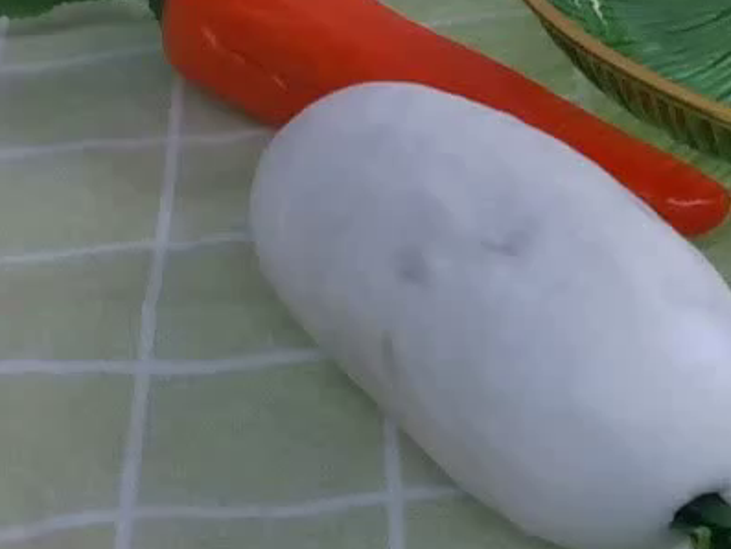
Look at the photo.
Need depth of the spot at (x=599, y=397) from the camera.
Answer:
25.0 cm
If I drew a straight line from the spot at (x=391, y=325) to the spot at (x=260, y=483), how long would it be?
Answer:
4.5 cm
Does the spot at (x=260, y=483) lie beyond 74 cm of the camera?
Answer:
Nope
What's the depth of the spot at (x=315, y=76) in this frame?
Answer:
35.5 cm
